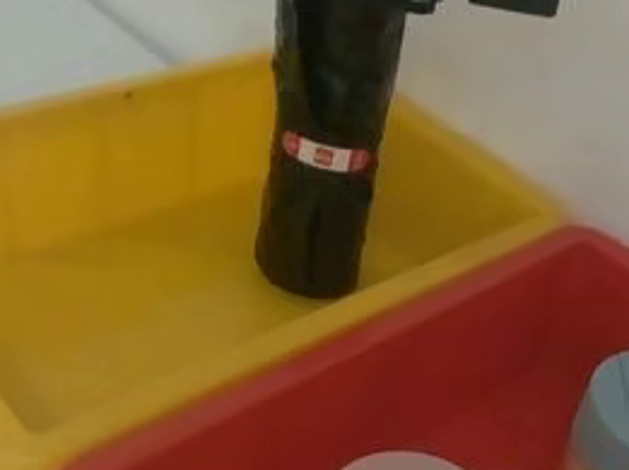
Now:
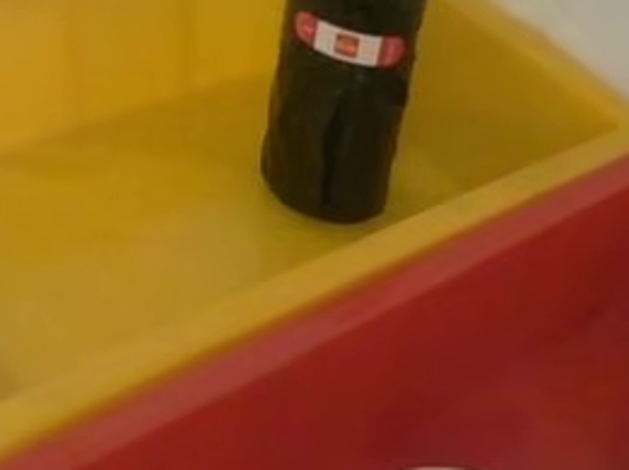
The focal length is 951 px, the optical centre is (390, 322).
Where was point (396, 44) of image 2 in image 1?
[362, 155]
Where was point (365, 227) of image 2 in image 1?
[340, 295]
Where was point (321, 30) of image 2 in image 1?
[303, 145]
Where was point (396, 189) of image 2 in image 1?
[365, 267]
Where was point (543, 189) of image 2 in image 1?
[479, 261]
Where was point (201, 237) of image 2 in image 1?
[209, 311]
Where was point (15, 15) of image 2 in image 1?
[60, 139]
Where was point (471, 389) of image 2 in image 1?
[430, 422]
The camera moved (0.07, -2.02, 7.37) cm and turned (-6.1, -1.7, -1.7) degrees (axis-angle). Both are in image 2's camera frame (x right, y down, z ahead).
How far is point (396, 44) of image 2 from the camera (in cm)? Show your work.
In image 1: (362, 155)
Lens distortion: small
With the camera's turn undone = (362, 155) rotated by (6.1, 1.7, 1.7) degrees = (397, 48)
Disparity in y = 48 - 44 = 4 px, too small to triangulate
Estimated depth ≈ 28.7 cm
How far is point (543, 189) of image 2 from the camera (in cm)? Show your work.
In image 1: (479, 261)
Lens distortion: small
With the camera's turn undone = (479, 261) rotated by (6.1, 1.7, 1.7) degrees = (512, 161)
Disparity in x = 512 - 543 = -31 px
Pixels from centre = 512 - 390 = 122 px
Depth = (focal length * move right - pixels from centre * move ahead) / disparity = (951 * 0.07 - 122 * 7.37) / (-31) = (66.57 - 899.14) / (-31) = -832.57 / (-31) = 26.9 cm
